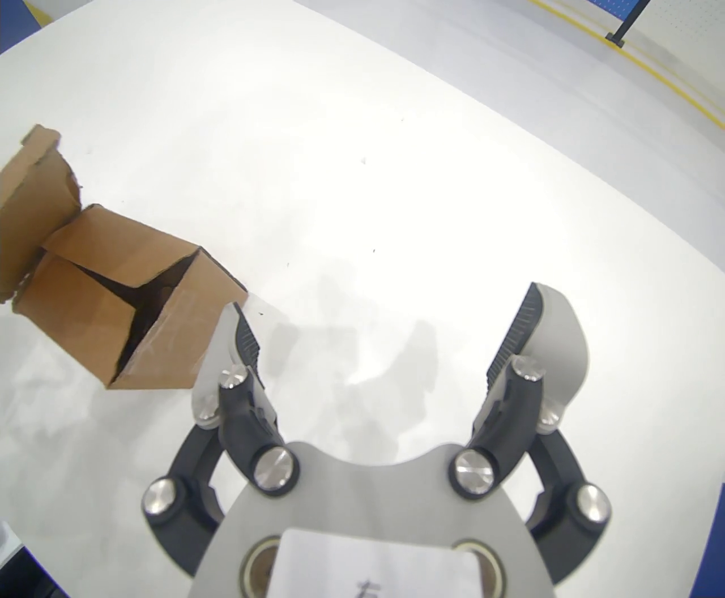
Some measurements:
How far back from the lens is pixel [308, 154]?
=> 285 mm
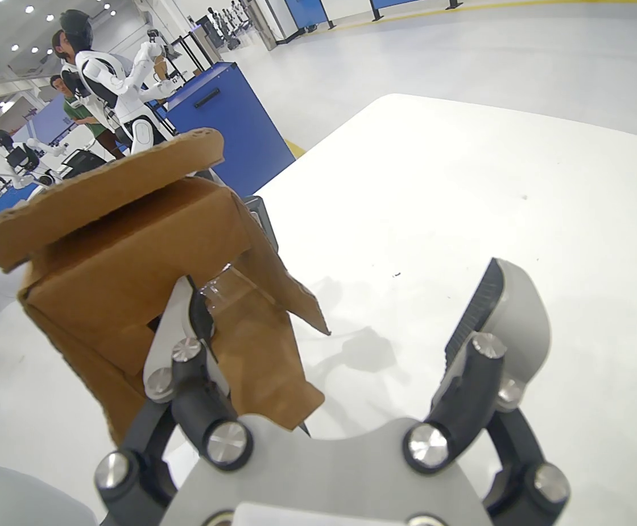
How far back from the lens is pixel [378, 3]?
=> 3471 mm
